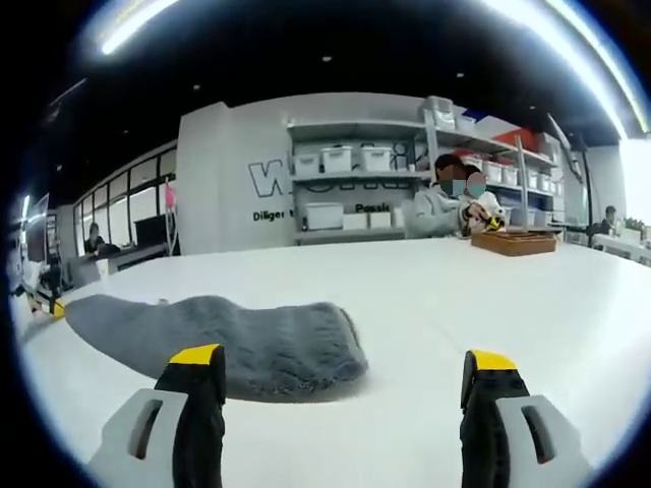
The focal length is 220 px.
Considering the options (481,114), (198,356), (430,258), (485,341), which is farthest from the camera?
(481,114)

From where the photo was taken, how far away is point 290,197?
2.547 meters

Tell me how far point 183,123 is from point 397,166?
10.164ft

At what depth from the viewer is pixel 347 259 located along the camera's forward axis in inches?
27.02

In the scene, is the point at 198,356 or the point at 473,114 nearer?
the point at 198,356

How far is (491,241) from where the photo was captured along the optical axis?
640 millimetres

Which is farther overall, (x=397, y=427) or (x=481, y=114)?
(x=481, y=114)

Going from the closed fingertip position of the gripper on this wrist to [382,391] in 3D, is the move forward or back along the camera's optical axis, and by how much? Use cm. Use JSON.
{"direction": "forward", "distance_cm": 3.2}

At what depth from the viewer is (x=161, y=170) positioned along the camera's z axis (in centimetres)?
275.8

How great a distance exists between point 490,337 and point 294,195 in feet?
8.152

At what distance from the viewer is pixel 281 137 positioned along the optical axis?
7.873ft

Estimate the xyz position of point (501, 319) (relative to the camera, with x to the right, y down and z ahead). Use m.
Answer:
(0.238, 0.095, 0.235)

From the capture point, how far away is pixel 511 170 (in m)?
2.013

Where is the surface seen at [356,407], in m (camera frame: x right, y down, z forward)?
(0.015, 0.125, 0.144)

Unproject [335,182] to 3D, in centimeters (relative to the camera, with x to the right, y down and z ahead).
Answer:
(-3.0, -88.1, 253.4)

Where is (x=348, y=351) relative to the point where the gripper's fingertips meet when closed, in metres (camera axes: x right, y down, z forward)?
(-0.001, 0.037, 0.063)

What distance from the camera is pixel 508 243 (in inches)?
21.65

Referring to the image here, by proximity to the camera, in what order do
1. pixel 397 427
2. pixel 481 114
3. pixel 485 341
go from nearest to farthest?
pixel 397 427 < pixel 485 341 < pixel 481 114

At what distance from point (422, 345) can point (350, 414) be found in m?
0.125

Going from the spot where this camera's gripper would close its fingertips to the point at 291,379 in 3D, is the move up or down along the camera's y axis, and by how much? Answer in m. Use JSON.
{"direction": "down", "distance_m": 0.054}

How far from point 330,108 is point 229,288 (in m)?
2.761

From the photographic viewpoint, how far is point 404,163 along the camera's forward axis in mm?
2537

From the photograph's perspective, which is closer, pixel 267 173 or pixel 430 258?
pixel 430 258

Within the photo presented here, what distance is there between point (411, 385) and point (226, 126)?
3.174m

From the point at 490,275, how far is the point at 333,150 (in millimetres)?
1796

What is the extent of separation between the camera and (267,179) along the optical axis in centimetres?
248.9

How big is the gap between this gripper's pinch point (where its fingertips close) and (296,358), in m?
0.088
